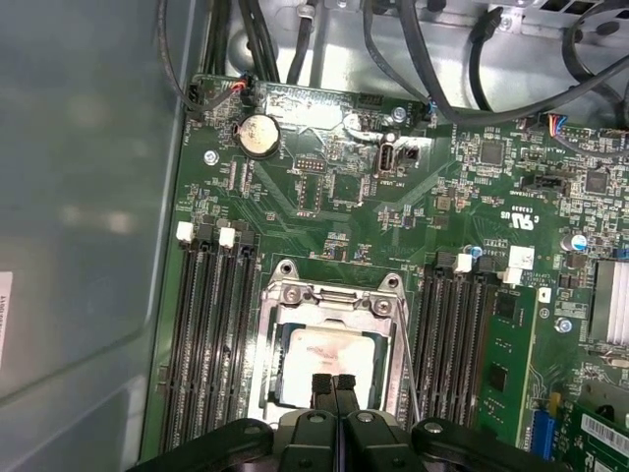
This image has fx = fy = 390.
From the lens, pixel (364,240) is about 20.3 cm away.
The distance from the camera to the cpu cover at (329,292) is 19.7 cm.
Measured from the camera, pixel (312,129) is 20.4 cm away.
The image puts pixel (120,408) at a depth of 17.9 cm.
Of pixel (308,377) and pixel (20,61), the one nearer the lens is pixel (20,61).
